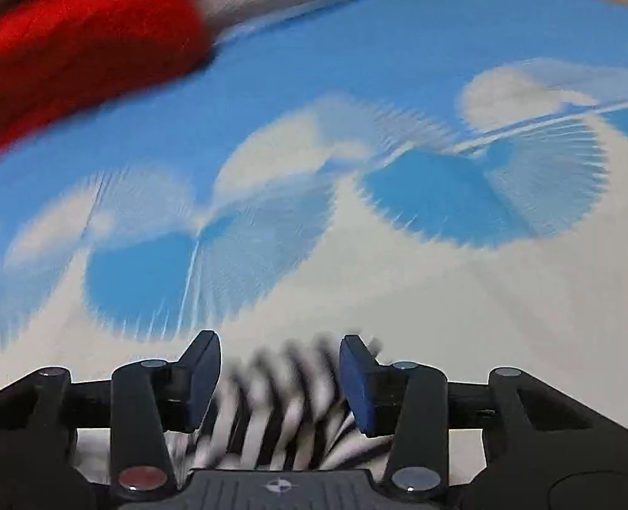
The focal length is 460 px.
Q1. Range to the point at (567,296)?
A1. 29.1 centimeters

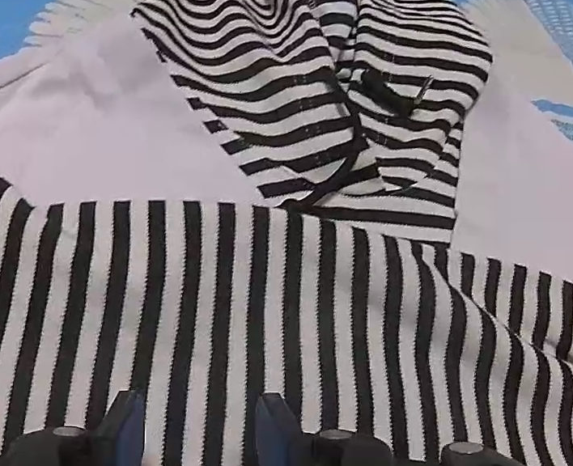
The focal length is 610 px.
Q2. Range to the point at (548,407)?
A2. 26.0 centimeters

